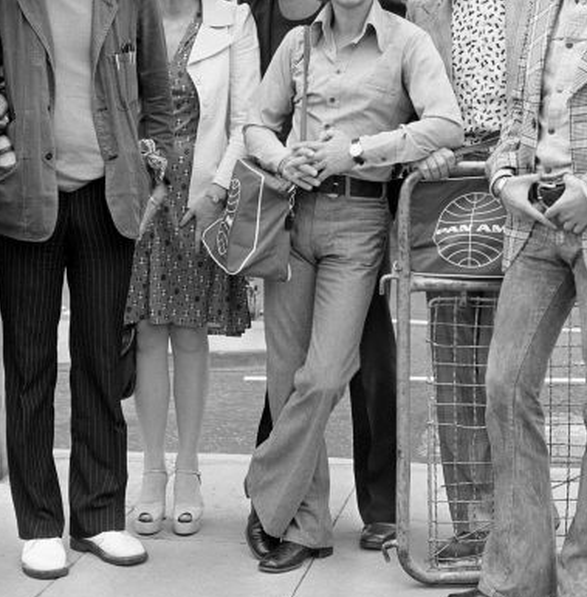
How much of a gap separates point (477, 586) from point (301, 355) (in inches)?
37.9

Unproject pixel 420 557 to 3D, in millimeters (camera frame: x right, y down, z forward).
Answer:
(429, 871, 4727)

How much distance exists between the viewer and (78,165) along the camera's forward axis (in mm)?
4451

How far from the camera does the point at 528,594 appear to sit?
164 inches

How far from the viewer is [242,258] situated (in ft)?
14.6

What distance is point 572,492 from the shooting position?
5544 millimetres

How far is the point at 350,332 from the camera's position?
4.53m

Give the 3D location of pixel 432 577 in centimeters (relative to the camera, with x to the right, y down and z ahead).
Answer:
(44, 88, 442)

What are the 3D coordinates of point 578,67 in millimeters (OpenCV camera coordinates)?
(804, -649, 3843)

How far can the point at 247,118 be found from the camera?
15.7 ft

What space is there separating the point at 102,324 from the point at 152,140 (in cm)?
64

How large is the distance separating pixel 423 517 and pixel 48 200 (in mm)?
1899

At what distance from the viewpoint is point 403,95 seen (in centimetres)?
451

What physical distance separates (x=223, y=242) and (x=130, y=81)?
2.03ft

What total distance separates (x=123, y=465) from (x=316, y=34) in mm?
1614

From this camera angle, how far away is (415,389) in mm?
8323

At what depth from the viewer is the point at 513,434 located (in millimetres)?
4130

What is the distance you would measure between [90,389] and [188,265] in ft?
1.98
